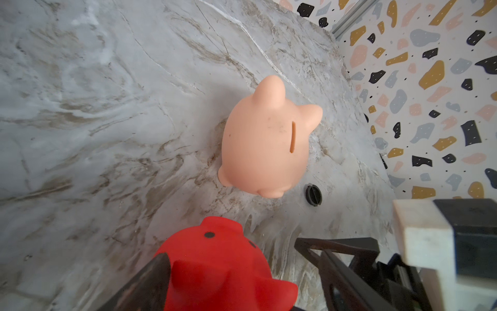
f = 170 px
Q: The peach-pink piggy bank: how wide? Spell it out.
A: nine centimetres
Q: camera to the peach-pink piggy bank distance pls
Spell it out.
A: sixteen centimetres
